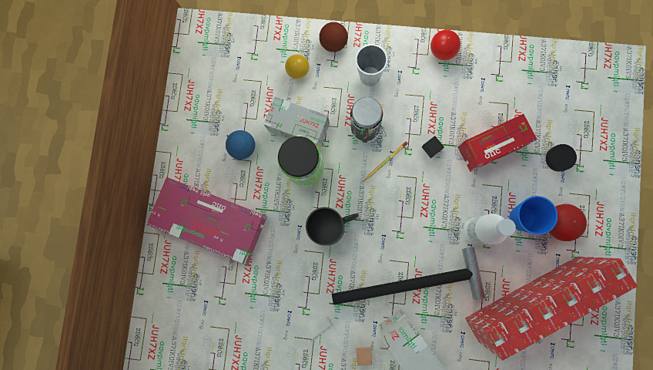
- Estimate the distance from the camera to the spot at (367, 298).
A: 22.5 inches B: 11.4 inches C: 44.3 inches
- C: 44.3 inches
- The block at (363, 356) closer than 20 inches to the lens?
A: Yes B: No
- B: No
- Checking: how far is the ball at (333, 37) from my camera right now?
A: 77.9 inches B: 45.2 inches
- B: 45.2 inches
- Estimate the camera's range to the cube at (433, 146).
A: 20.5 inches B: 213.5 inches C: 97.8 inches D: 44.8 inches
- D: 44.8 inches
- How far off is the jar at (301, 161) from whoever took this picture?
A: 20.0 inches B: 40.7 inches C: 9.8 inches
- B: 40.7 inches
